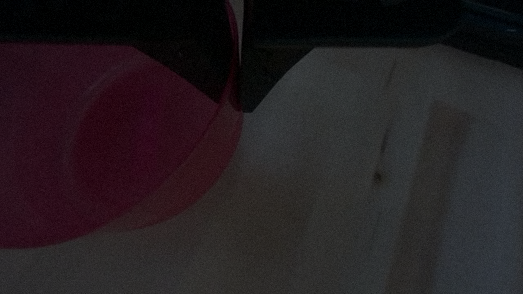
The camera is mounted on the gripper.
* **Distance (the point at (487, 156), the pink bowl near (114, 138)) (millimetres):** 213
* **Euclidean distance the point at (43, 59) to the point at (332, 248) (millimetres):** 176
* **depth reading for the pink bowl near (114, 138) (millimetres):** 138
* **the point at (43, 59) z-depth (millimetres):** 132
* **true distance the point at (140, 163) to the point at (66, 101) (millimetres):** 53
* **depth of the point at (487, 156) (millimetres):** 155
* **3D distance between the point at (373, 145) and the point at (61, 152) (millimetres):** 171
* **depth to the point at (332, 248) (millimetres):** 135
